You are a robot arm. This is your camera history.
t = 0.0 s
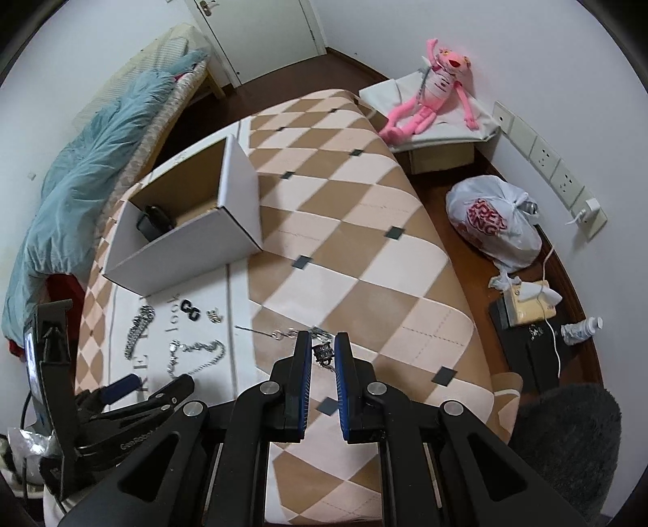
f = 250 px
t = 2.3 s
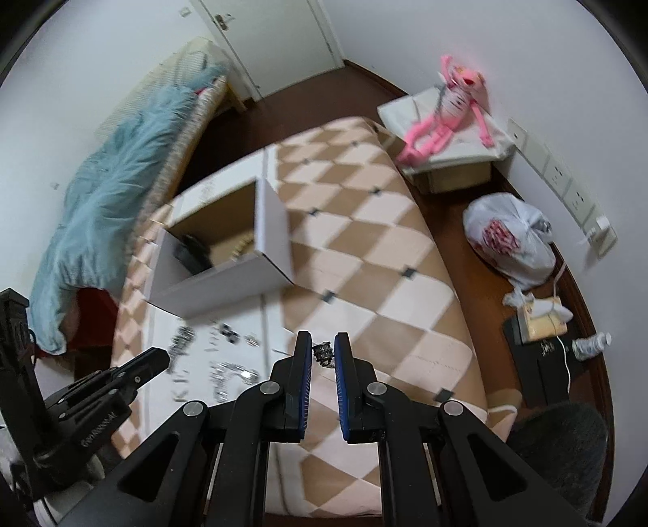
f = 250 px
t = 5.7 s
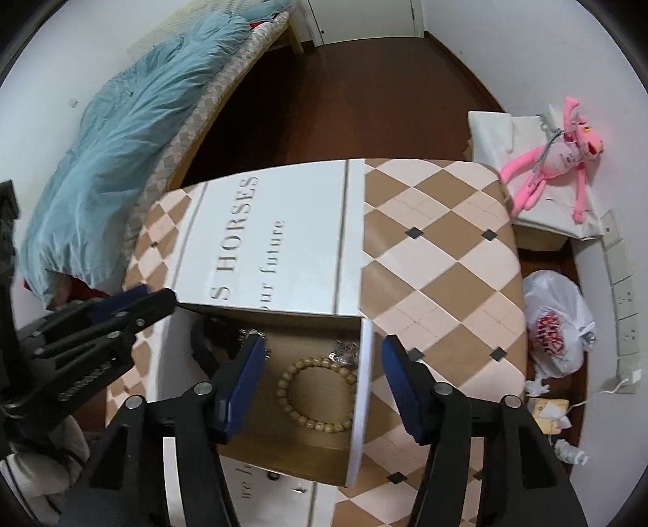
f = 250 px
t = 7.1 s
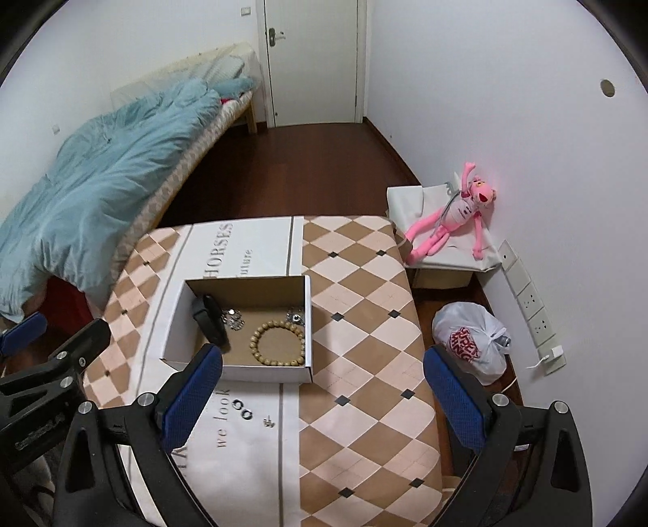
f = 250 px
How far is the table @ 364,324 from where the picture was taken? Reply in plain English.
Looking through the camera, the table @ 364,324 is about 34.7 cm away.
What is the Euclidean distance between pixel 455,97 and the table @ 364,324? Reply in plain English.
Pixel 455,97 and the table @ 364,324 sit about 100.1 cm from each other.
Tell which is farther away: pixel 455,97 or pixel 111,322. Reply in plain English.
Comparing how far pixel 455,97 and pixel 111,322 are from the camera, the farther is pixel 455,97.
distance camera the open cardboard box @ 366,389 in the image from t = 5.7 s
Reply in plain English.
From the lens, the open cardboard box @ 366,389 in the image from t = 5.7 s is about 14.0 cm away.
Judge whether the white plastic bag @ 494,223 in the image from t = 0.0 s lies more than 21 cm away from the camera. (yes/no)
Yes.
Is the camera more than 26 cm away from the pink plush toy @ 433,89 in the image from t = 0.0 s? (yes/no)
Yes.
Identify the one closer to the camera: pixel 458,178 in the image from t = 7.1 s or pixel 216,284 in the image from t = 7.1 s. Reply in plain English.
Between pixel 458,178 in the image from t = 7.1 s and pixel 216,284 in the image from t = 7.1 s, the one more in the foreground is pixel 216,284 in the image from t = 7.1 s.
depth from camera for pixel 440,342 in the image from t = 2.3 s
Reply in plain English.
Pixel 440,342 in the image from t = 2.3 s appears at a camera distance of 19.5 cm.
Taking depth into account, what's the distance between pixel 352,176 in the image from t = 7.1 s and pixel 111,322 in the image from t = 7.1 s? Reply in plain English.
A straight line from pixel 352,176 in the image from t = 7.1 s to pixel 111,322 in the image from t = 7.1 s would be 144.3 cm long.
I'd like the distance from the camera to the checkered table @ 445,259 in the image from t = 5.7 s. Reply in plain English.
The checkered table @ 445,259 in the image from t = 5.7 s sits 22.4 cm from the camera.
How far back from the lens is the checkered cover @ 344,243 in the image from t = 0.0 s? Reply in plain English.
Measured from the camera, the checkered cover @ 344,243 in the image from t = 0.0 s is 21.4 cm away.
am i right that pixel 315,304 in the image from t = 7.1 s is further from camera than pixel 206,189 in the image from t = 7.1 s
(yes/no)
No.
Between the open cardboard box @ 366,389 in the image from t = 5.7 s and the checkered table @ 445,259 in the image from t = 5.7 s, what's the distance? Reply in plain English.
The real-world distance between the open cardboard box @ 366,389 in the image from t = 5.7 s and the checkered table @ 445,259 in the image from t = 5.7 s is approximately 15.2 cm.
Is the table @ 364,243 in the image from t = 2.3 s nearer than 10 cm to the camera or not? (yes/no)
No.
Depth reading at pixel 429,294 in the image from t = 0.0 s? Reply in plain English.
The camera sees pixel 429,294 in the image from t = 0.0 s at a depth of 17.5 cm.
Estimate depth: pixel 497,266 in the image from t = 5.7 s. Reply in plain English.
Along the camera's viewing axis, pixel 497,266 in the image from t = 5.7 s is 20.5 cm out.
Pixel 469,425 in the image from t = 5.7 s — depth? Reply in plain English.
Judging by eye, pixel 469,425 in the image from t = 5.7 s is 5.7 cm from the camera.
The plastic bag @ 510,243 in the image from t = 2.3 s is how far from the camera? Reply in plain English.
The depth of the plastic bag @ 510,243 in the image from t = 2.3 s is 45.6 cm.
